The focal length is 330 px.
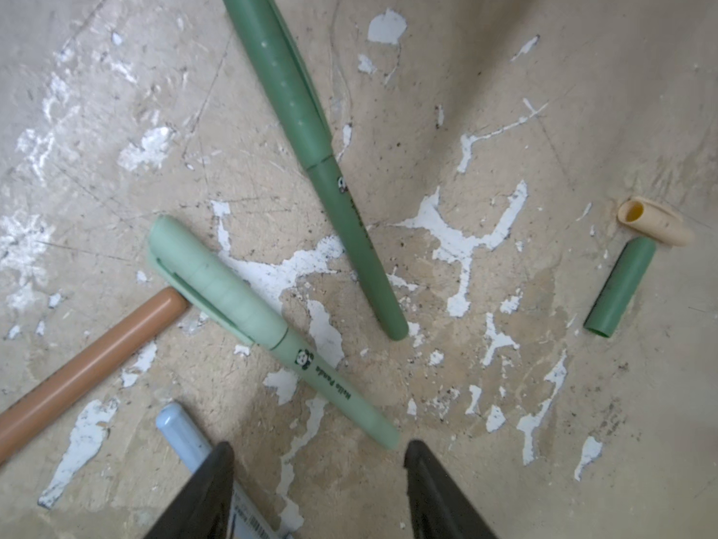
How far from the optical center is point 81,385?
0.313 ft

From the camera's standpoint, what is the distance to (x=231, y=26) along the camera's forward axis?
0.108 metres

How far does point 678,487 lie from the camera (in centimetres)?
30.6

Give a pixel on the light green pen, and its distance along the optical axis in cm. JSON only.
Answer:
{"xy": [337, 389], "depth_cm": 13.5}

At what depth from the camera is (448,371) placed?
17.5cm

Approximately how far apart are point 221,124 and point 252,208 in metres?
0.029

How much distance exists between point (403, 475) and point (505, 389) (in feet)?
0.240

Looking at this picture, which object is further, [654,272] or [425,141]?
[654,272]

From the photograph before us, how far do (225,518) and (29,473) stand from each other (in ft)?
0.262

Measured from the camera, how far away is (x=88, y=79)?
9.2 cm

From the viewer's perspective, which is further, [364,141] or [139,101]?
[364,141]

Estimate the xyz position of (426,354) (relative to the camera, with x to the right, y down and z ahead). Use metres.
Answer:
(0.032, 0.040, 0.167)

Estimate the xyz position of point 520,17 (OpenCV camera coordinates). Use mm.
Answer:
(71, -106, 159)

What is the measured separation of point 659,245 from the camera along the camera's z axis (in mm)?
234

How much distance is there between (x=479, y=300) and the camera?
0.577 ft

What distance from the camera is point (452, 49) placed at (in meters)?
0.146

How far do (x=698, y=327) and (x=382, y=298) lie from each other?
27.3 cm

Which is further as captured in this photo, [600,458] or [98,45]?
[600,458]
